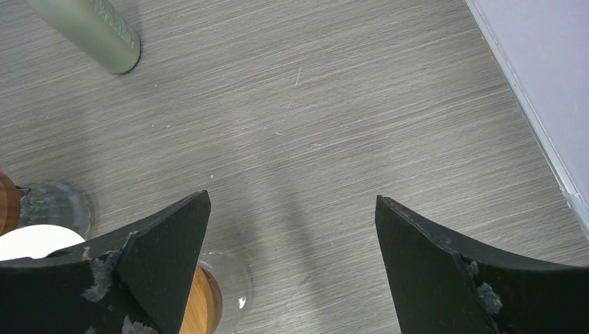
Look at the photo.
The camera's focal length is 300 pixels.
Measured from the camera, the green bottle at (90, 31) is 33.3 centimetres away.
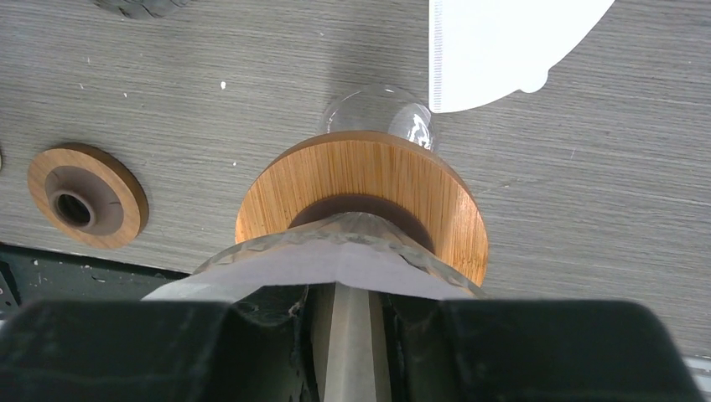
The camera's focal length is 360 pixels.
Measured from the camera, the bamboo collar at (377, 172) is 12.5 centimetres away.
